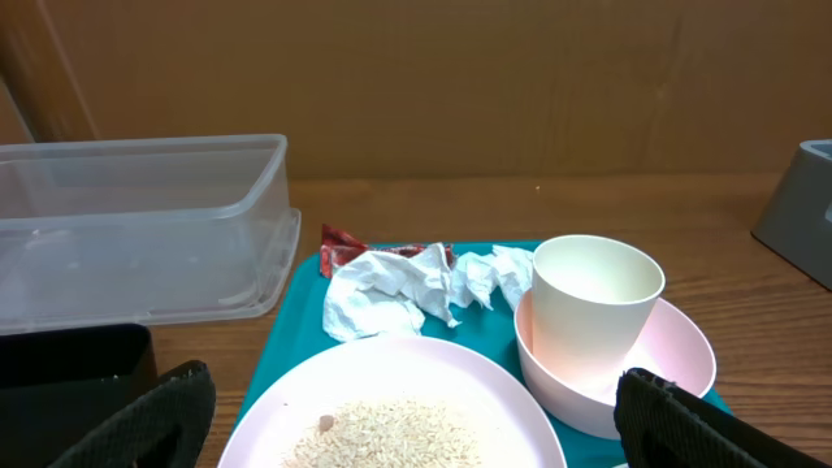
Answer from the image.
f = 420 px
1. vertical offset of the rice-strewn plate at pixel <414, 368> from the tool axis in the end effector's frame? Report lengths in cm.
Down: 14.1 cm.
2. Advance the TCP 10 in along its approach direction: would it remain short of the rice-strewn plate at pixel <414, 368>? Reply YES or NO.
NO.
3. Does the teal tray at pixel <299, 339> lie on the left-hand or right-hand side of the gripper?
Left.
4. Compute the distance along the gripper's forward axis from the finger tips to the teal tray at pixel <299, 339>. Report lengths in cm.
19.1 cm.
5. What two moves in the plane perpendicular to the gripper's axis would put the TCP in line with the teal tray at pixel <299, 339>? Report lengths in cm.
Left: 9.2 cm, down: 14.8 cm.
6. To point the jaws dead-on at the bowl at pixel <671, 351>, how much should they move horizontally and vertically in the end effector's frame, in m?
Right: 0.170 m, down: 0.120 m.
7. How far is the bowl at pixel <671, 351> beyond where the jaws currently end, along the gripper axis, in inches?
5.7 in.
